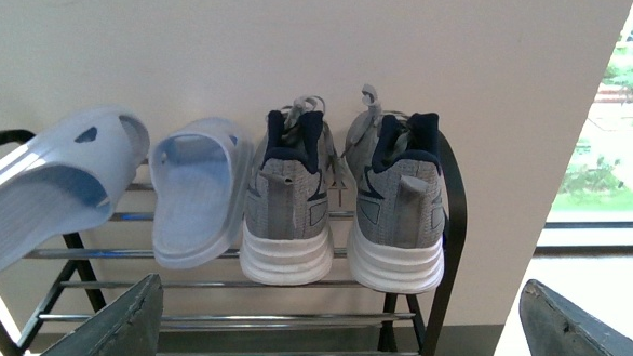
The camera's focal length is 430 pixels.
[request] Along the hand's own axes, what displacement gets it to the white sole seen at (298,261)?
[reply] 0.6 in to the left, 6.0 in down, 7.8 in forward.
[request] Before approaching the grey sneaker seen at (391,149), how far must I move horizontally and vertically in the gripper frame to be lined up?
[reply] 2.2 in to the right, 2.6 in down.
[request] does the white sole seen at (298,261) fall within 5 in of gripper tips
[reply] No.
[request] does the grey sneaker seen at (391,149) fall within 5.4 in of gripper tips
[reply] No.
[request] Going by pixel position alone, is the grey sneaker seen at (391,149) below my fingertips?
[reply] No.
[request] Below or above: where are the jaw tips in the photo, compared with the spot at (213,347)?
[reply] Above.
